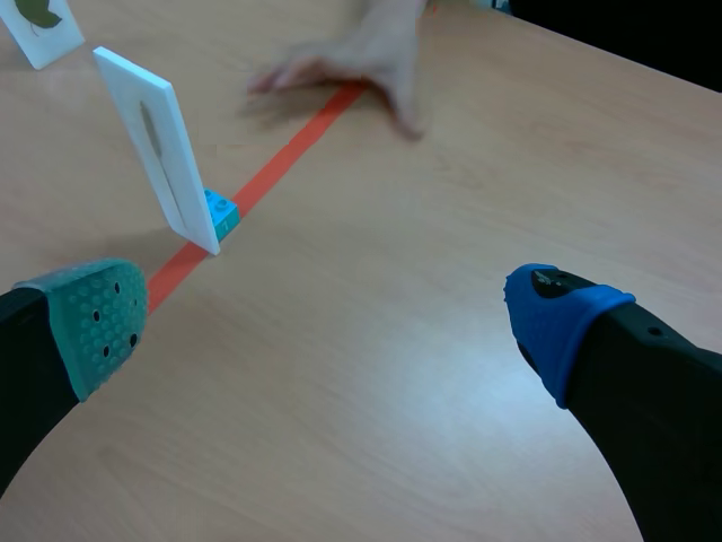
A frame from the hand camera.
camera-to-pixel column 76, row 456 distance: 26.3 cm
pixel column 448, row 523 depth estimate: 26.7 cm
pixel column 28, row 498 distance from lens: 25.0 cm
pixel column 216, row 119 z-depth: 41.8 cm
farther target (pixel column 37, row 96, pixel column 509, row 26): pixel column 509, row 26
lens-to-pixel column 256, row 525 distance: 25.5 cm
